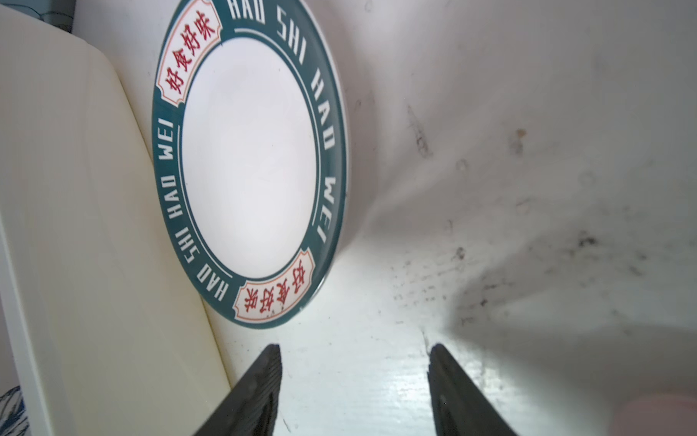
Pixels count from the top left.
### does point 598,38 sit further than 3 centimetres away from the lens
Yep

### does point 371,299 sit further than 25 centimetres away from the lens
Nope

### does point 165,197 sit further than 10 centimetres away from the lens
Yep

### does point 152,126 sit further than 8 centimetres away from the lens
Yep

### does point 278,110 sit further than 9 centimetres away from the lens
Yep

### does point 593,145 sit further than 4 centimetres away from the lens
Yep

